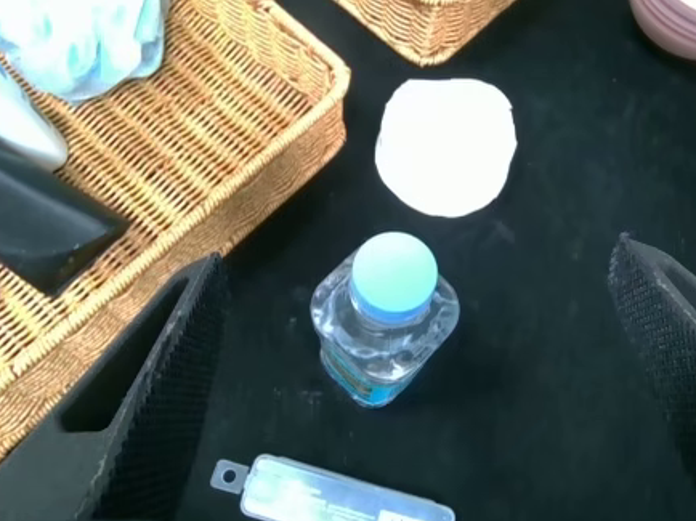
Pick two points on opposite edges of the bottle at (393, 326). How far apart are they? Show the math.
True span ≈ 5.6 cm
Opposite edges: (337, 269), (427, 360)
Apparent span = √((427 - 337)² + (360 - 269)²) = 128 px
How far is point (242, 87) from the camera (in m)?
0.39
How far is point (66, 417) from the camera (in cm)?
7.7
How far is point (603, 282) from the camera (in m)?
0.37
